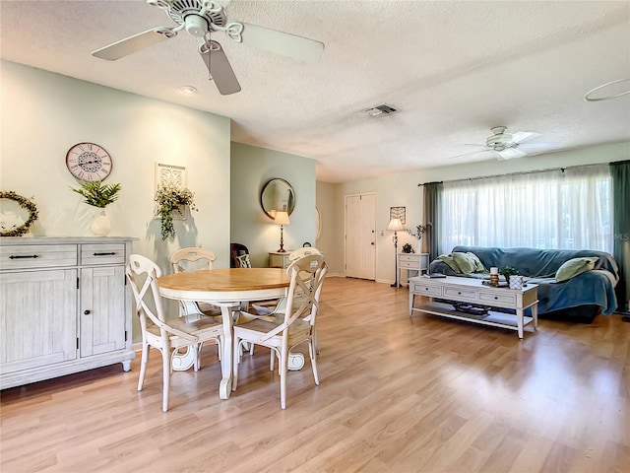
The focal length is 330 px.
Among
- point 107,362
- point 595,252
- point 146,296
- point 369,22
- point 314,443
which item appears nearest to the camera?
point 314,443

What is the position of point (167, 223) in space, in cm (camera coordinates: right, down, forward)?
(-148, -13, 331)

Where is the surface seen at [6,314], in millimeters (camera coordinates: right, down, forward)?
(-2080, 528, 2211)

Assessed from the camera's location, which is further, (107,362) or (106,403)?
(107,362)

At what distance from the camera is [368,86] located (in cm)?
299

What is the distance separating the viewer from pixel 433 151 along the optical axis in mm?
5289

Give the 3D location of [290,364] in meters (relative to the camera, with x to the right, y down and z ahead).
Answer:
(-0.20, 1.03, 2.66)

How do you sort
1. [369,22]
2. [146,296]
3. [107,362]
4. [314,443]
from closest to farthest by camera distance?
1. [314,443]
2. [369,22]
3. [107,362]
4. [146,296]

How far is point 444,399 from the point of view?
7.27 ft

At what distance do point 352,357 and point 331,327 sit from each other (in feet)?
3.08

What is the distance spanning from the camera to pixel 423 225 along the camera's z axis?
6875 millimetres

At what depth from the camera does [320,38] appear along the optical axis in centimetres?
226

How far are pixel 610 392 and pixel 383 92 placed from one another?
2.96 meters

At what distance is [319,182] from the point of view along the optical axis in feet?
27.3

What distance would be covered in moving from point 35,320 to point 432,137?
4.66 meters

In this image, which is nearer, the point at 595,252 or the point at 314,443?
the point at 314,443

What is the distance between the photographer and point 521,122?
390 cm

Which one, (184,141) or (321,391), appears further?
(184,141)

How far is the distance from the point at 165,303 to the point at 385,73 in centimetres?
305

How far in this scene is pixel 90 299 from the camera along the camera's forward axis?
2535 mm

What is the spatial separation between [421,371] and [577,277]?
9.48 ft

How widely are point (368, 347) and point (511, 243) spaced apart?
3916 mm

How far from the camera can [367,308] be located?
4922mm
